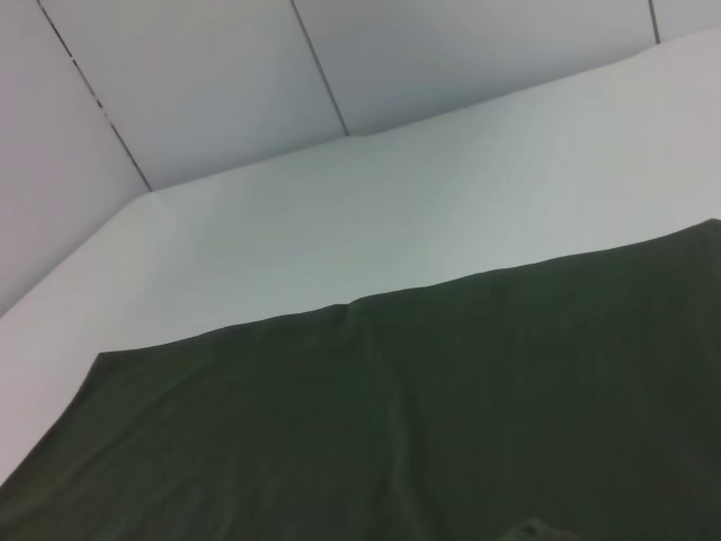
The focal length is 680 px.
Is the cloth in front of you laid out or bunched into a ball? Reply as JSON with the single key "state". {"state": "laid out"}
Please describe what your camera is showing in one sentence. A dark green piece of fabric lies on a plain white surface, with a pale wall divided by thin dark lines behind it.
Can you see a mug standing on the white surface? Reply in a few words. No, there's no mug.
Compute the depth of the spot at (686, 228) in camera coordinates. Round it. 45 centimetres.
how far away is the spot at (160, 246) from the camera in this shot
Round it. 85 centimetres.
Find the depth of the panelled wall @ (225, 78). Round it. 94 centimetres.
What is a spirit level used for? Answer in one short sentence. It shows whether a surface is truly horizontal or vertical.
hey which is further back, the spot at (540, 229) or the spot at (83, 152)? The spot at (83, 152).
